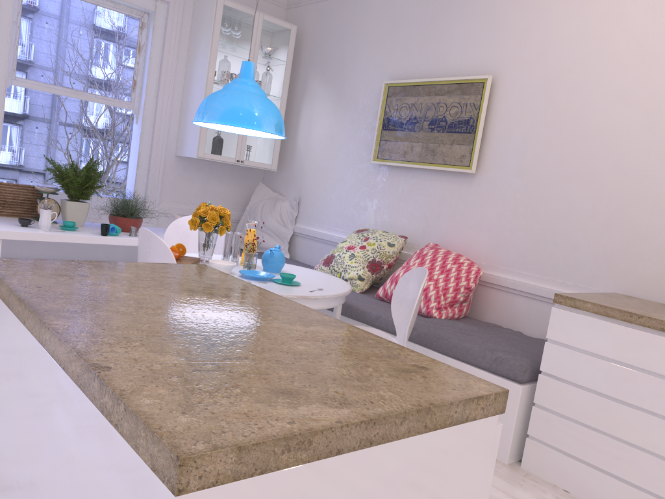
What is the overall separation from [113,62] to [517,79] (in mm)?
3191

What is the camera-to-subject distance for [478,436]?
1.01 meters

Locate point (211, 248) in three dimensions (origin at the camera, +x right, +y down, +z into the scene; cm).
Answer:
(-69, -1, 329)

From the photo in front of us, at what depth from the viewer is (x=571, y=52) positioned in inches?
132

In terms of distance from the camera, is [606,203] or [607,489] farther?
[606,203]

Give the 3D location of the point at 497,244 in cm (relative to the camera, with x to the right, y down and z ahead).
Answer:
(105, -3, 367)

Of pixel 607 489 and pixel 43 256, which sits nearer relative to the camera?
pixel 607 489

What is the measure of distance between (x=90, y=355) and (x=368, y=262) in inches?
125

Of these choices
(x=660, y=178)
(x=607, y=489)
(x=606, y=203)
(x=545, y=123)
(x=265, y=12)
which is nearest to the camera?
(x=607, y=489)

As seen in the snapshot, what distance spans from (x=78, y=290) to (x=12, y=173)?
6933mm

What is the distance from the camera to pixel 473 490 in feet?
3.40

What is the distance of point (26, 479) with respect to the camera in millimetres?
1068

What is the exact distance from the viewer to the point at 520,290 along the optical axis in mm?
3510

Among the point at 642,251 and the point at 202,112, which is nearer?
the point at 642,251

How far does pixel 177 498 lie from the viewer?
24.9 inches

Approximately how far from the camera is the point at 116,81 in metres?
4.77

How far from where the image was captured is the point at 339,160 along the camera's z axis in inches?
191

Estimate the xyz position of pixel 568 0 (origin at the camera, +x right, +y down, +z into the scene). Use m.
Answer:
(1.39, -1.46, 3.38)

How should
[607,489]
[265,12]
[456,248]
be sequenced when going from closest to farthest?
[607,489]
[456,248]
[265,12]

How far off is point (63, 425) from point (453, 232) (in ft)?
10.7

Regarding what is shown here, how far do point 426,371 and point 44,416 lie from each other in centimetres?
69

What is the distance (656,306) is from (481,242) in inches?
47.8

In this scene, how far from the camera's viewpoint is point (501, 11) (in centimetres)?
373
